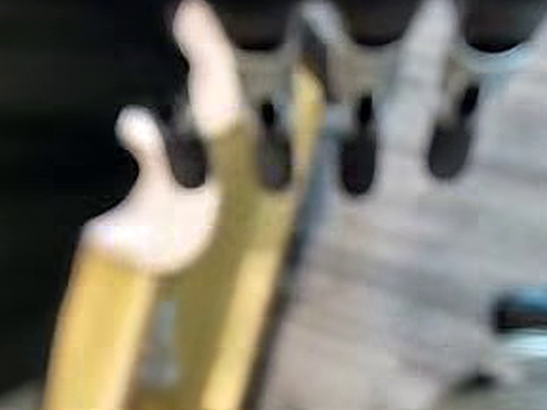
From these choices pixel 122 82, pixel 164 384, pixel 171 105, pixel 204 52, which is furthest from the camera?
pixel 164 384

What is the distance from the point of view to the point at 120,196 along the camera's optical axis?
0.304 ft

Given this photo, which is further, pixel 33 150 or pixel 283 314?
pixel 283 314

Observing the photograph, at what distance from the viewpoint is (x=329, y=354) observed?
25.78 inches

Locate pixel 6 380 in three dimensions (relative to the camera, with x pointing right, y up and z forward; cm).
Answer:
(-4.7, -3.2, 10.9)

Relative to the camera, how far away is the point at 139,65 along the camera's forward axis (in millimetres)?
69

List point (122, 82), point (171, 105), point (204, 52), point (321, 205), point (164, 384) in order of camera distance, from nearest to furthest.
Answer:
1. point (122, 82)
2. point (171, 105)
3. point (204, 52)
4. point (164, 384)
5. point (321, 205)

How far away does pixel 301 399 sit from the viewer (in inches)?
26.03

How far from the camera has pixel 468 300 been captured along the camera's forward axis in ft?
1.961

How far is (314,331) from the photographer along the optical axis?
0.667m

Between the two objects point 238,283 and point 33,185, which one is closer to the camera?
point 33,185

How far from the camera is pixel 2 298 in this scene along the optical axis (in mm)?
96

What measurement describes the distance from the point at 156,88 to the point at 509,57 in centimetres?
7.1

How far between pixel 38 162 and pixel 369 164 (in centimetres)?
9.4

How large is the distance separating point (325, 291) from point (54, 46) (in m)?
0.621

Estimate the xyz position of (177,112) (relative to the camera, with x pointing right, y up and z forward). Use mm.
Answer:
(-20, 19, 131)

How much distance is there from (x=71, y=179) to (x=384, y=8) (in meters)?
0.054

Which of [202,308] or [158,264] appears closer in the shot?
[158,264]

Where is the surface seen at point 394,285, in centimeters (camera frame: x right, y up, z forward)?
(13.1, -8.7, 63.5)

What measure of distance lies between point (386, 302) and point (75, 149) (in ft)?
1.940

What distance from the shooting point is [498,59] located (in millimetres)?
113

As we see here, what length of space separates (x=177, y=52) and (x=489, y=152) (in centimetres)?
59.1

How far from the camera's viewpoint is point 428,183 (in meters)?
0.637
